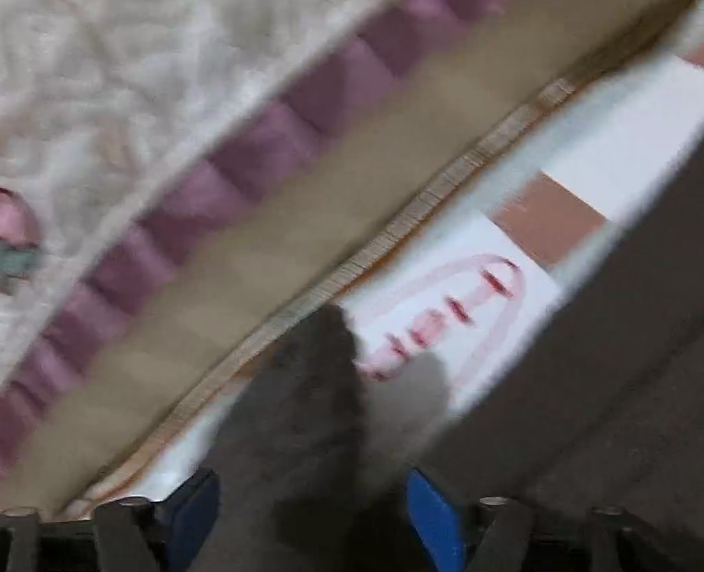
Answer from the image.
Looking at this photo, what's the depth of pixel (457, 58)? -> roughly 30.4cm
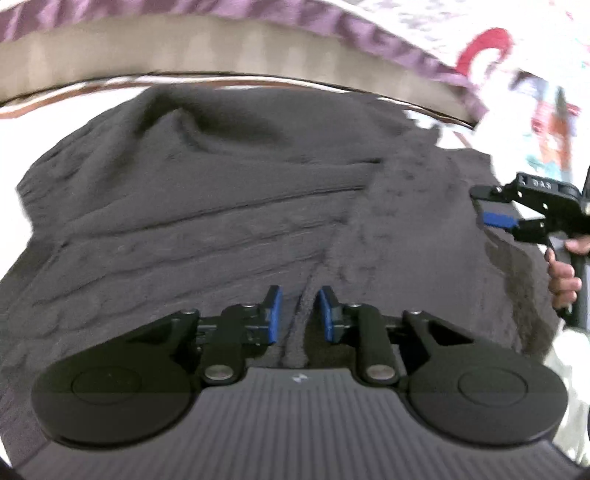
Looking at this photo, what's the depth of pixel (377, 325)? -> roughly 8.4cm
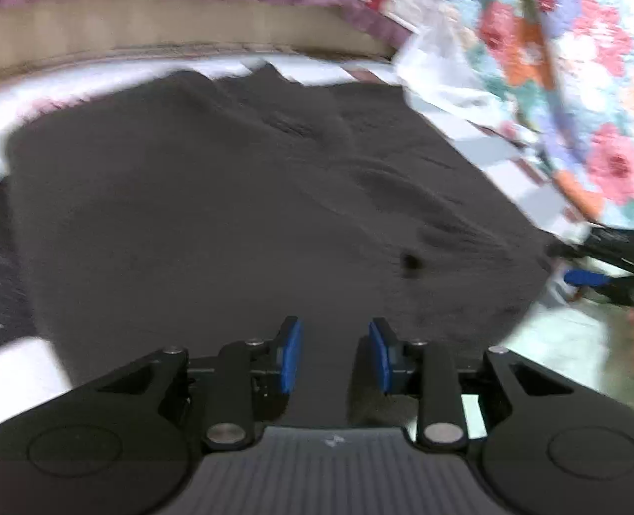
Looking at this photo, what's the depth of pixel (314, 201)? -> roughly 29.2cm
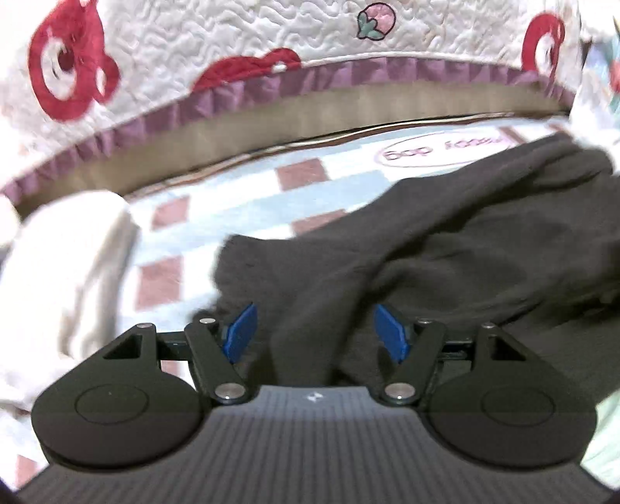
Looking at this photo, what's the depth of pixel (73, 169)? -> roughly 40.5cm
